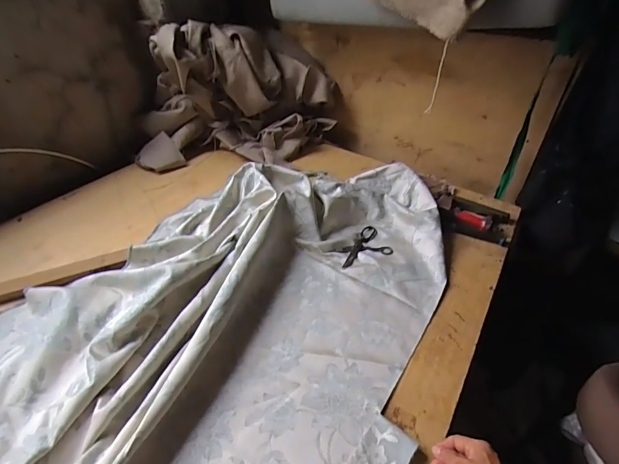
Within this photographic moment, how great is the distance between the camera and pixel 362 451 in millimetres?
619

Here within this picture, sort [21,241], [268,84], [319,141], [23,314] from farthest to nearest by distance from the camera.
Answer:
[319,141]
[268,84]
[21,241]
[23,314]

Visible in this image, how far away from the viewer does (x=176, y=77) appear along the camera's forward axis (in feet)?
4.013

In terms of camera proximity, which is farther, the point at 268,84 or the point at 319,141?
the point at 319,141

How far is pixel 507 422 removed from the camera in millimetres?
1393

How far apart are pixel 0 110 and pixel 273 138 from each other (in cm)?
79.5

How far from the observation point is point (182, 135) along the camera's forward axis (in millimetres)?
1322

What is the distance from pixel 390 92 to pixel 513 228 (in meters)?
0.641

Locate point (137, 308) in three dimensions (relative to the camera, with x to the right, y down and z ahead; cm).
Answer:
(-34.6, 15.3, 73.6)

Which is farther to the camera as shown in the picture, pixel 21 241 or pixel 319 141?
pixel 319 141

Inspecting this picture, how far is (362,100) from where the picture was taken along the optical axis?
1.426 metres

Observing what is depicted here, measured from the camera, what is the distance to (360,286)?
0.905 meters

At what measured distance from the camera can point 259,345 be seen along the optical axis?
2.506 ft

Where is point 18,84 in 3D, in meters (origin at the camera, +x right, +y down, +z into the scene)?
(-0.814, -0.411, 1.024)

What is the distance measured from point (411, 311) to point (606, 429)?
50.2cm

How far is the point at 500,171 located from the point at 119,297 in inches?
48.04

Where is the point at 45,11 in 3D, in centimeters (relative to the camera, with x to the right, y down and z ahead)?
(-74.1, -61.8, 102.5)

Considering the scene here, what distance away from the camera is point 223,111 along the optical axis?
1349mm

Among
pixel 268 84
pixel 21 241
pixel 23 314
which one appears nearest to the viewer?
pixel 23 314

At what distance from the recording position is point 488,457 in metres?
0.484

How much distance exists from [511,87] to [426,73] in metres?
0.270

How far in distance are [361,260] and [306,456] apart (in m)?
0.486
